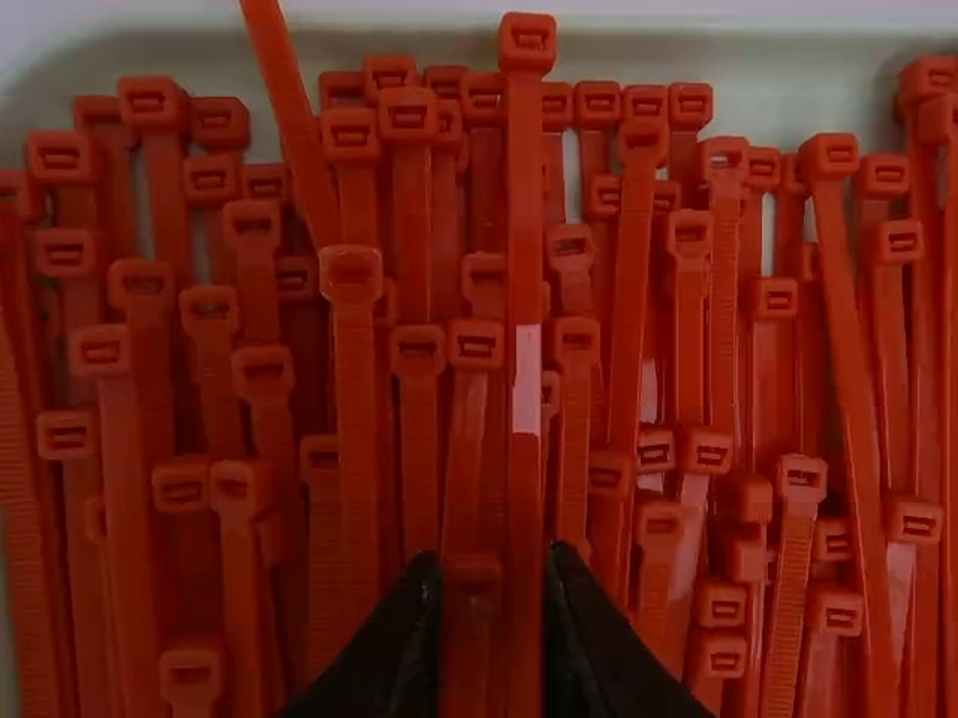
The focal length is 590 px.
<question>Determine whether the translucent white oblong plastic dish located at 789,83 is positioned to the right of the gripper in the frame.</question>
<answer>Yep.</answer>
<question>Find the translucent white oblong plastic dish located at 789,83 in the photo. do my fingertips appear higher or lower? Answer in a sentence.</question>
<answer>In the photo, the fingertips appear lower than the translucent white oblong plastic dish located at 789,83.</answer>
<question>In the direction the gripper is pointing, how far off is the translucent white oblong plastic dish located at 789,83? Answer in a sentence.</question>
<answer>Ignoring sideways offset, the translucent white oblong plastic dish located at 789,83 is ahead of the fingertips along the approach axis by 0.060 meters.</answer>
